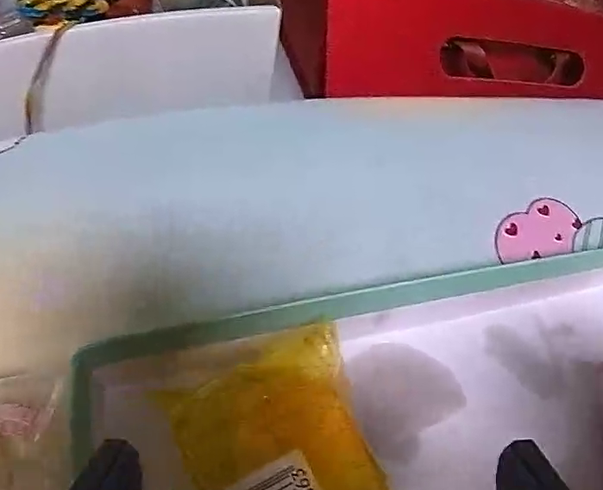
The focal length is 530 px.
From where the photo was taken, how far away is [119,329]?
201mm

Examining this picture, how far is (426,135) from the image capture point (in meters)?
0.300

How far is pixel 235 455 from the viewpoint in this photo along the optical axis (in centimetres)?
13.8

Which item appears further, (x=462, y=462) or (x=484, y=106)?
(x=484, y=106)

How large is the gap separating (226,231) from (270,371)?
9.8 centimetres

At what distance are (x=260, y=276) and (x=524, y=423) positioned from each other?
0.127 meters

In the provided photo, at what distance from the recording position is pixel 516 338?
217mm

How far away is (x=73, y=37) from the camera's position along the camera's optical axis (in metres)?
0.267

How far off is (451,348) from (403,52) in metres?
0.239

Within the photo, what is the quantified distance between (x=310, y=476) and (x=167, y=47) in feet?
0.834

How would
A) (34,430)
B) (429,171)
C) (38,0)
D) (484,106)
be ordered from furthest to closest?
1. (38,0)
2. (484,106)
3. (429,171)
4. (34,430)

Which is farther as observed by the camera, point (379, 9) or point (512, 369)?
point (379, 9)

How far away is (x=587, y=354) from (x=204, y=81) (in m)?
0.263

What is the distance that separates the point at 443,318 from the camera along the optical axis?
0.710ft

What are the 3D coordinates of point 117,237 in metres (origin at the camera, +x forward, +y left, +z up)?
(0.229, 0.082, 0.005)

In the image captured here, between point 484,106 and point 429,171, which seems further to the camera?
point 484,106

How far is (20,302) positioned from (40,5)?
291 mm

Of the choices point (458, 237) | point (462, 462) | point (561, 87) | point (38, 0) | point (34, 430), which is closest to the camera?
point (34, 430)

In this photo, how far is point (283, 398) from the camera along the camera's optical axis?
0.475 feet

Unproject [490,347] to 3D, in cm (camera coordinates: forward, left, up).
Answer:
(21.4, -8.1, -4.3)

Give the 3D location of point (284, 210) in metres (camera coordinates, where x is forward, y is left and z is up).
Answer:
(0.251, 0.008, 0.017)

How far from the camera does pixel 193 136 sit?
277 millimetres

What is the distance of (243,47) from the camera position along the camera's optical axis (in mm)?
305
